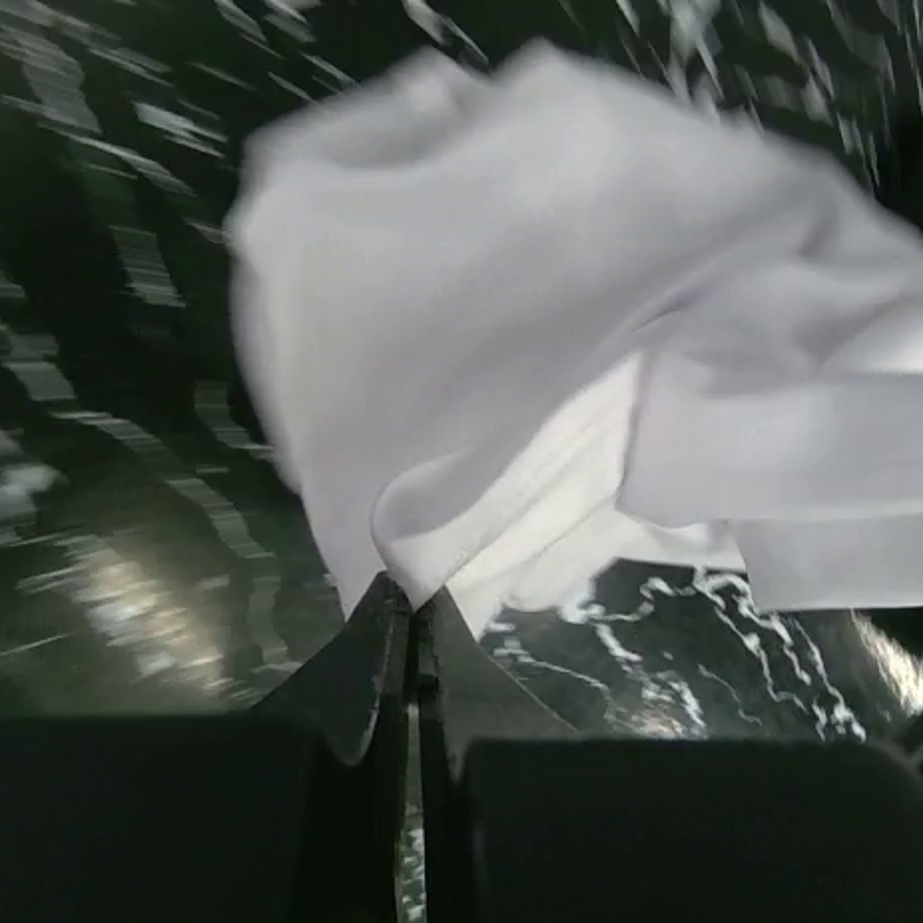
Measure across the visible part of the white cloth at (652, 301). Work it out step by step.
Physical size ≈ 18.8 cm
Edge pixels: (640, 82), (667, 560)
Size in the image = √((667 − 640)² + (560 − 82)²) = 479 px
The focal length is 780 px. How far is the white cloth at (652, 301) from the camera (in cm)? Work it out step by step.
Depth = focal length × physical size ÷ size in the image = 780 × 18.8 ÷ 479 = 30.6 cm
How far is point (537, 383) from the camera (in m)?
0.283
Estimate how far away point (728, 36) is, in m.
0.302
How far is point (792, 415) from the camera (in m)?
0.202
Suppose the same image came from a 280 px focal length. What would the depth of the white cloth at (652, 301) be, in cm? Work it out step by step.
Depth = focal length × physical size ÷ size in the image = 280 × 18.8 ÷ 479 = 11.0 cm
